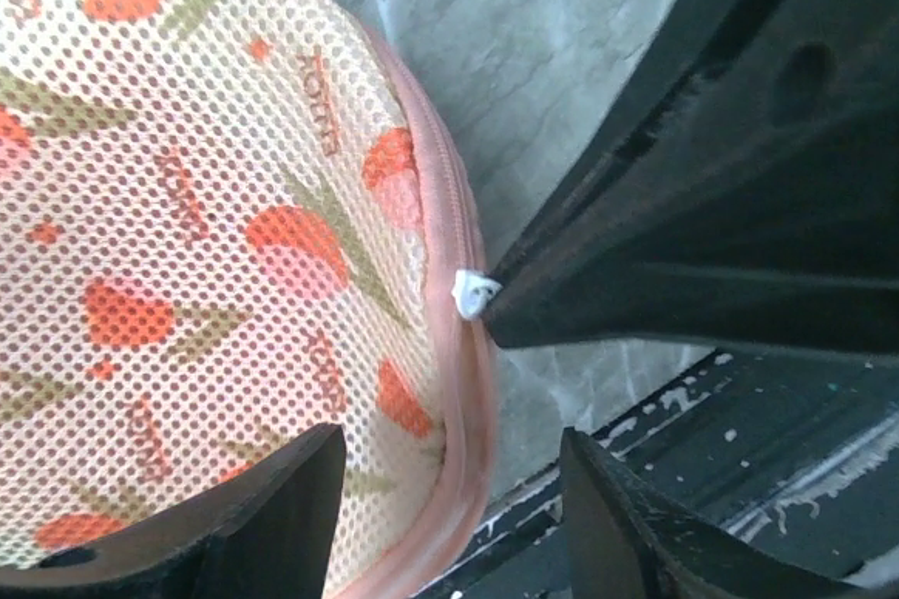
In image terms, to be aligned with the gripper, the laundry bag near <155, 241> must travel to the right.
The photo shows the laundry bag near <155, 241>, relative to the white clip near <473, 287>, on the left.
